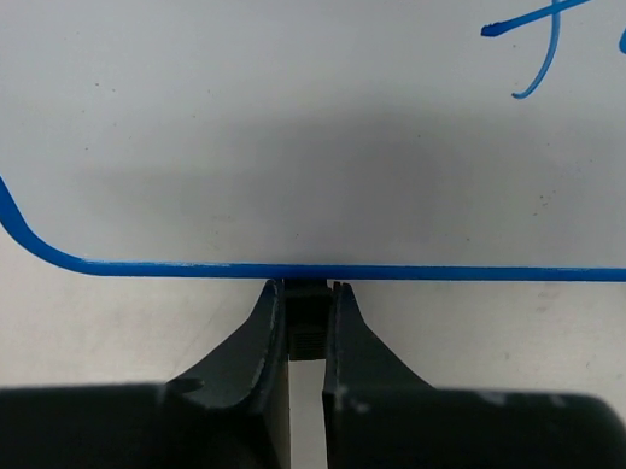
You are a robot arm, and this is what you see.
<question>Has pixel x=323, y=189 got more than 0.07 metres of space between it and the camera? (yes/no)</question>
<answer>Yes.</answer>
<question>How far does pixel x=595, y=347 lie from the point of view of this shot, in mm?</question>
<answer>Approximately 170 millimetres.</answer>
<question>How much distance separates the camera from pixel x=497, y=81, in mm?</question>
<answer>Approximately 122 millimetres.</answer>
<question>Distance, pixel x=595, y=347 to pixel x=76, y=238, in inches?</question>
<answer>Approximately 7.2 inches.</answer>
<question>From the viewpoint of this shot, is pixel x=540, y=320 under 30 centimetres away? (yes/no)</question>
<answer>Yes.</answer>
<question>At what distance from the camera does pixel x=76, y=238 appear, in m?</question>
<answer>Approximately 0.149 metres.</answer>
